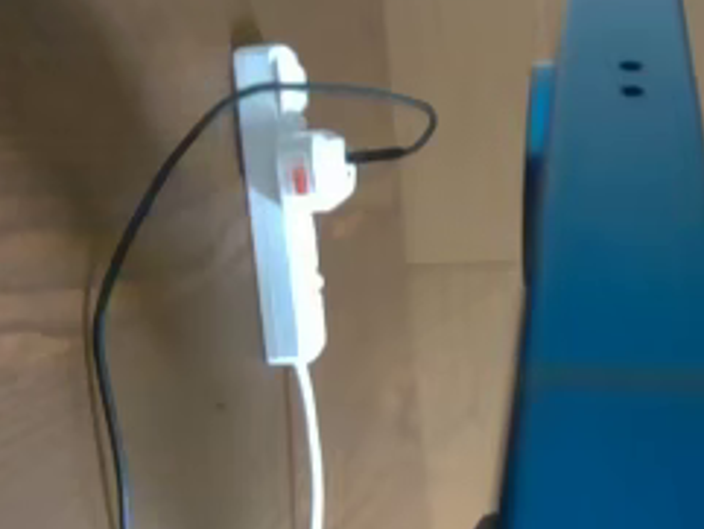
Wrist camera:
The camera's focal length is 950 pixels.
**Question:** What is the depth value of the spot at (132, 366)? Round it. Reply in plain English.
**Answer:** The depth of the spot at (132, 366) is 49 centimeters.

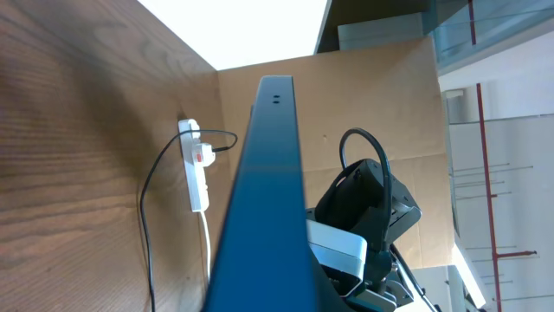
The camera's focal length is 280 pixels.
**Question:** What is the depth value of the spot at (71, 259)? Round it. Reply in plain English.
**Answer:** The depth of the spot at (71, 259) is 29 centimeters.

